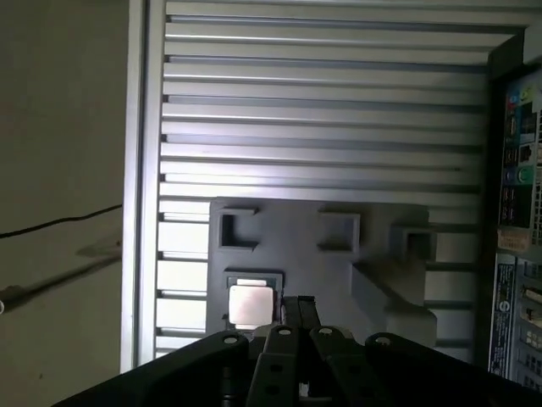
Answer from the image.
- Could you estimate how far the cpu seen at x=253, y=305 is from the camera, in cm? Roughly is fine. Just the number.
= 32
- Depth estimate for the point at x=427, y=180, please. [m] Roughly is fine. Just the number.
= 0.34
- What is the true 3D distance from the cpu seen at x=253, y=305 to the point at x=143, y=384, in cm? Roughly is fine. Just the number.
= 24
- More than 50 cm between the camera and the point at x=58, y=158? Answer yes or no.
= Yes.
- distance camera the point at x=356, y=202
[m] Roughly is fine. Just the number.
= 0.33
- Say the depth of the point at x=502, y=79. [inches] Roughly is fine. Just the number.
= 12
